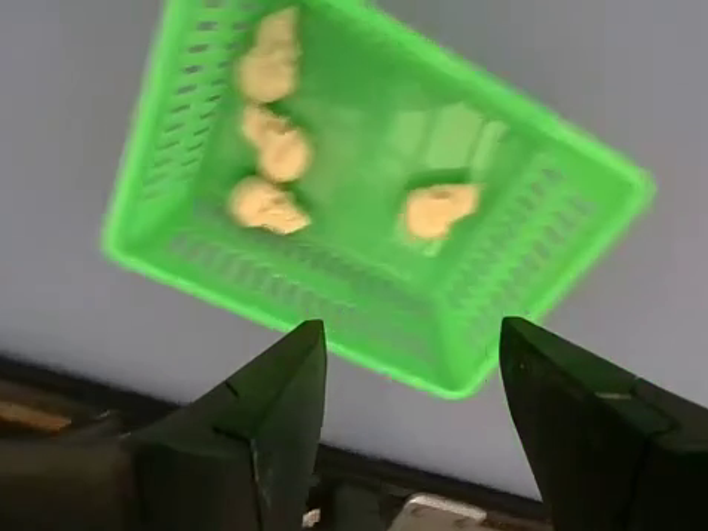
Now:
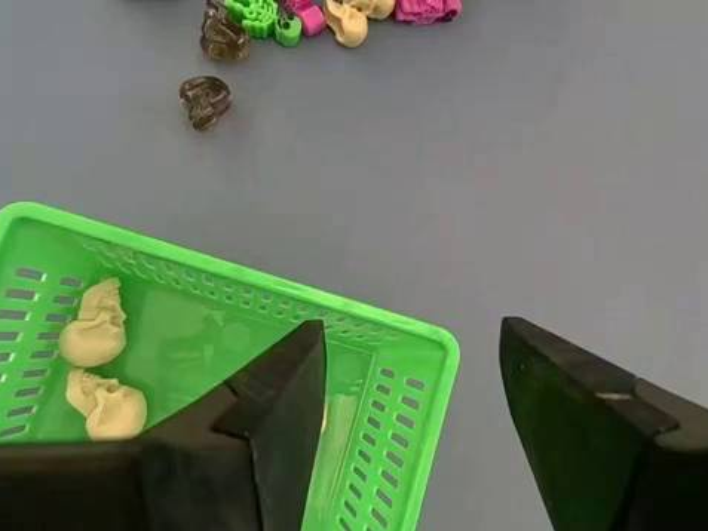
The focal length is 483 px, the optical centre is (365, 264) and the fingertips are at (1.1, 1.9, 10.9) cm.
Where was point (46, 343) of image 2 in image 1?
[222, 71]
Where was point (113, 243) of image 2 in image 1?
out of view
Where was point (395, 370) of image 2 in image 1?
[564, 175]
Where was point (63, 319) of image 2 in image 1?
[238, 46]
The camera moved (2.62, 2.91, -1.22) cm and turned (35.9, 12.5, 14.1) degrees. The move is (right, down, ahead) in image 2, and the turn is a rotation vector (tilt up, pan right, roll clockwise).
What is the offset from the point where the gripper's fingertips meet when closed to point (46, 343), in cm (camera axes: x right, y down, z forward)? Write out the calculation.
Match in image 1: (222, 71)
Lens distortion: small
Without the rotation = (222, 71) rotated by (-35.9, -12.5, -14.1) degrees = (92, 439)
Disparity in y = 439 - 343 = 96 px
Pixels from centre = 439 - 264 = 175 px
Depth = (focal length * move down - pixels from centre * move ahead) / disparity = (483 * 2.91 - 175 * (-1.22)) / 96 = (1405.53 - (-213.5)) / 96 = 1619.03 / 96 = 16.9 cm
Right of the camera = (x - centre x) * depth / focal length = (46 - 365) * 16.9 / 483 = -11.2 cm
Down from the camera = (y - centre y) * depth / focal length = (343 - 264) * 16.9 / 483 = 2.8 cm
Offset = (right, down, depth) - fingertips = (-11.2, 2.8, 16.9) - (1.1, 1.9, 10.9) = (-12.3, 0.9, 6.0) cm
Between the fingers? no
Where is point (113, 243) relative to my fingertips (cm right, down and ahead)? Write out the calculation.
Match in image 1: out of view, so can't triangulate
Depth ≈ 14.8 cm
Right of the camera = (x - centre x) * depth / focal length = (113 - 365) * 14.8 / 483 = -7.7 cm
Down from the camera = (y - centre y) * depth / focal length = (243 - 264) * 14.8 / 483 = -0.6 cm
Offset = (right, down, depth) - fingertips = (-7.7, -0.6, 14.8) - (1.1, 1.9, 10.9) = (-8.8, -2.5, 3.9) cm
Between the fingers? no
